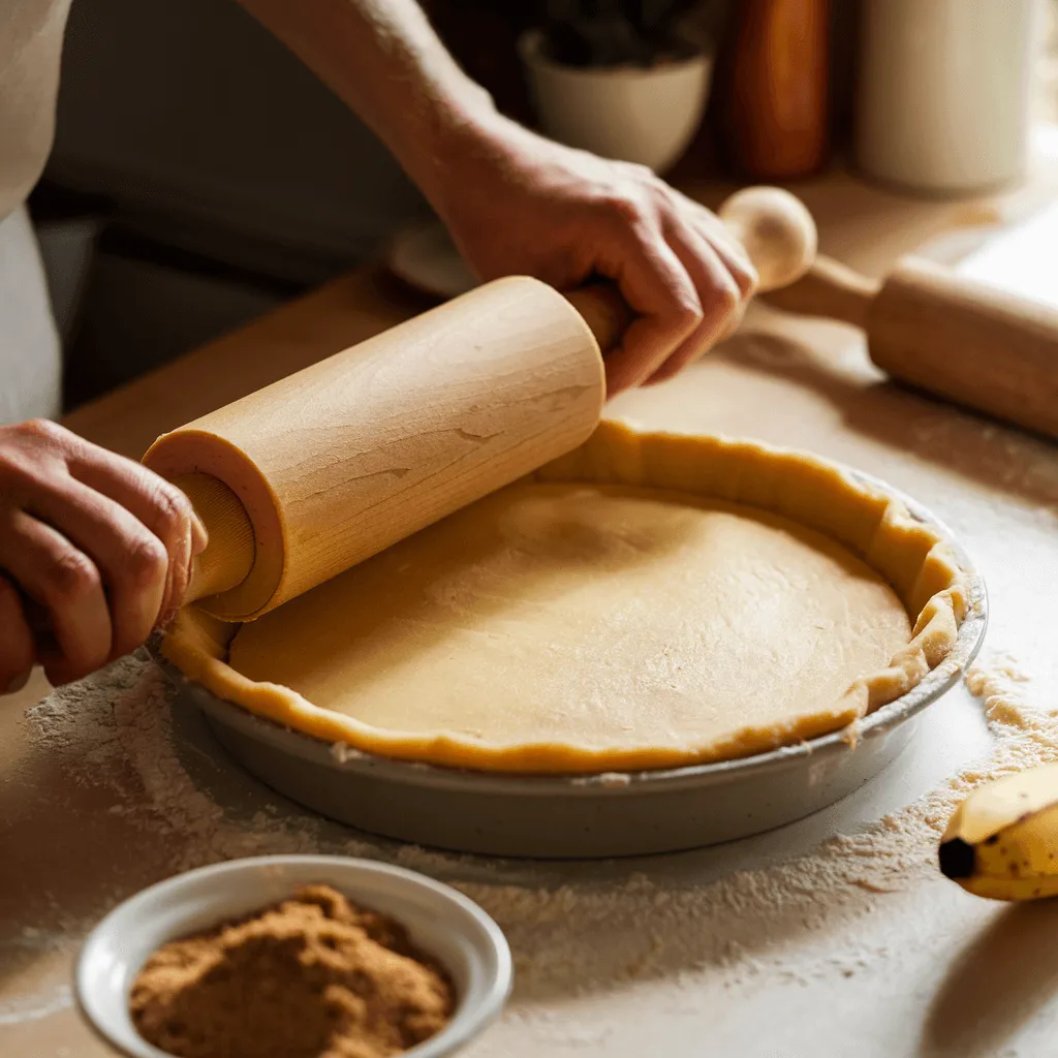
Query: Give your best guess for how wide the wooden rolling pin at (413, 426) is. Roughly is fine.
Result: 6 centimetres, roughly.
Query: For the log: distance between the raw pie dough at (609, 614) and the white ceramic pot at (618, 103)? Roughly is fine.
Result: Somewhere around 45 centimetres.
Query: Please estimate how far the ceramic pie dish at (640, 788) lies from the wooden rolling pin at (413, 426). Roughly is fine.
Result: About 17 centimetres.
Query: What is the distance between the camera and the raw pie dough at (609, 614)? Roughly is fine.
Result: 78 centimetres, roughly.
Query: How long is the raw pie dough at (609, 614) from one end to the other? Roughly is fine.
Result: Somewhere around 27 centimetres.
